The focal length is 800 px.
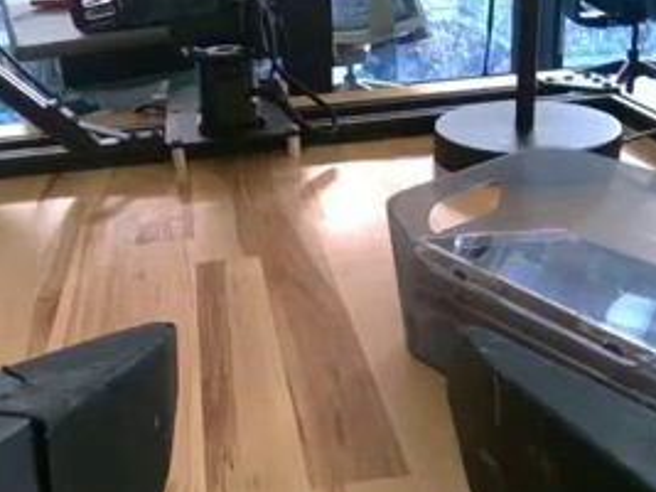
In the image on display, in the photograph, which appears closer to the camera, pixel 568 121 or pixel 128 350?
pixel 128 350

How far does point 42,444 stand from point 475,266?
329 mm

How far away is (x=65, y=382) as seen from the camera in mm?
76

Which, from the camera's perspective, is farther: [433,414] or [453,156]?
[453,156]

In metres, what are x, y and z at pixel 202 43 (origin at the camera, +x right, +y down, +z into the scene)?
(-0.113, -0.181, 0.702)

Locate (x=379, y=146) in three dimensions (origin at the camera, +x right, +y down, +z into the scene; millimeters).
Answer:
(45, -91, 739)

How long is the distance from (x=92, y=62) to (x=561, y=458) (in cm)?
99.0

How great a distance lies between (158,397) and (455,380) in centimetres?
3.8

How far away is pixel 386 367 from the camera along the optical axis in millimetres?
428

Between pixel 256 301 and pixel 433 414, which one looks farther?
pixel 256 301

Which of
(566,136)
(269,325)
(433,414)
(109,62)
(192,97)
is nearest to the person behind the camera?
(433,414)

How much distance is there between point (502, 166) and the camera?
0.468 meters

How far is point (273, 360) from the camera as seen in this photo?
0.434 meters

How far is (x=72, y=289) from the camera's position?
51.1 cm

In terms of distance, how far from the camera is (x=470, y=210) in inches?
17.86

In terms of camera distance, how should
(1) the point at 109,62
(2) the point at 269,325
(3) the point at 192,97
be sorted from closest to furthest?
(2) the point at 269,325
(3) the point at 192,97
(1) the point at 109,62

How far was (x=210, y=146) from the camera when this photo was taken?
721mm

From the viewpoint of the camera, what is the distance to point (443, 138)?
683mm

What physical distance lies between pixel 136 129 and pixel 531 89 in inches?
13.89

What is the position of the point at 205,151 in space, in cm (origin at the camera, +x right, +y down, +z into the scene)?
(-11.4, -8.7, 72.3)

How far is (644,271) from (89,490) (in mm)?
408

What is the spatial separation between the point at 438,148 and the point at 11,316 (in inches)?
14.90

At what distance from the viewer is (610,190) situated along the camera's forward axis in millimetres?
461
